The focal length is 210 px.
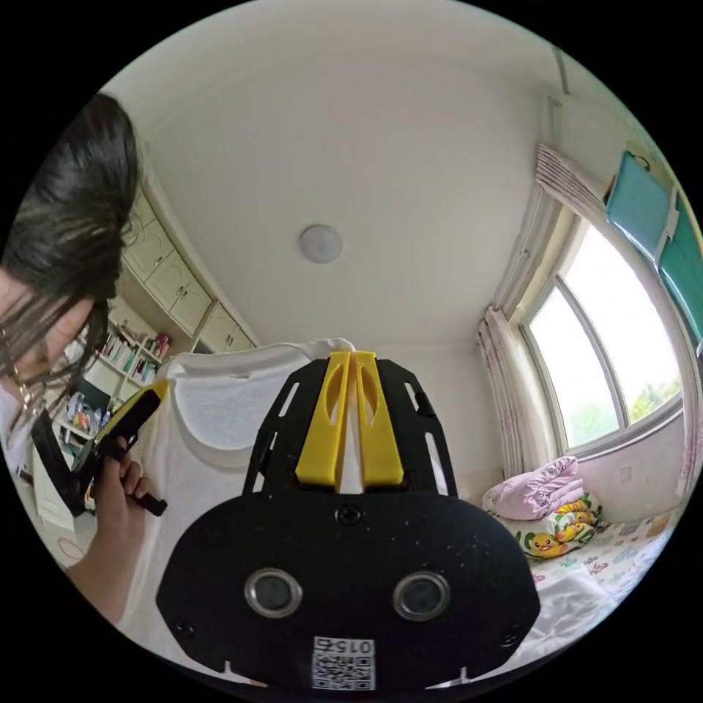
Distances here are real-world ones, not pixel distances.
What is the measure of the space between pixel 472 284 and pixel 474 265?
314 mm

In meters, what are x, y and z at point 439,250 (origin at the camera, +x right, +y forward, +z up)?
(1.010, 2.098, 1.230)

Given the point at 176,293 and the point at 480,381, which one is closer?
the point at 176,293

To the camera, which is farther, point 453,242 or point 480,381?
point 480,381

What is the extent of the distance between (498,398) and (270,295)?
358.8 cm

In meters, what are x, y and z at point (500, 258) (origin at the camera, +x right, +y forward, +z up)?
(1.919, 2.100, 1.259)

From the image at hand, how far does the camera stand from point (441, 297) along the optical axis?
2687mm

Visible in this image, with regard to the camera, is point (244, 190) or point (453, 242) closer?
point (244, 190)

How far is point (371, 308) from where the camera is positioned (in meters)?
2.88

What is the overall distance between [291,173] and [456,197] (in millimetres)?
1625

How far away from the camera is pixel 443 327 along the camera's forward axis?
125.61 inches

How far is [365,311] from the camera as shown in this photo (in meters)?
2.92

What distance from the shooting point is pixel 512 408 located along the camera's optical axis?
2.19 meters

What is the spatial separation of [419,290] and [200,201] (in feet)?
9.36

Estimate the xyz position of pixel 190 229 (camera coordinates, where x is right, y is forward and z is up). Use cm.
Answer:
(-188.9, 166.2, 145.6)

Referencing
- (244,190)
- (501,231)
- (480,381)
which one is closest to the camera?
(244,190)

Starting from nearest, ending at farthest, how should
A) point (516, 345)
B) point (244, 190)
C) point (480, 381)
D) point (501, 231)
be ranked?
point (244, 190) → point (501, 231) → point (516, 345) → point (480, 381)

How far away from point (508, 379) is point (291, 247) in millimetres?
3210

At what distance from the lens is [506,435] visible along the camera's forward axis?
223.6cm

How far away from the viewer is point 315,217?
5.928 feet

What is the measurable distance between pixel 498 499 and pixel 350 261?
2.91 metres

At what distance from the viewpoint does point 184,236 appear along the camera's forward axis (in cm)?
170.0

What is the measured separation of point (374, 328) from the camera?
3223 millimetres
